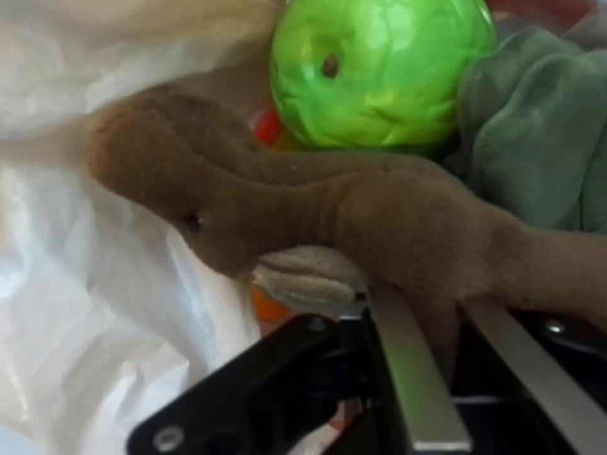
<question>What is the distance between the camera and the brown plush animal at (293, 209)?</question>
<answer>12.6 cm</answer>
<question>distance from camera to the shiny green apple-like ball at (380, 76)?</question>
<answer>13.8 cm</answer>
<question>Estimate the camera's range to the point at (303, 212).</question>
<answer>12.6 cm</answer>
<question>Between the point at (564, 154) and the point at (413, 424), which is nearer the lens?</question>
<answer>the point at (413, 424)</answer>
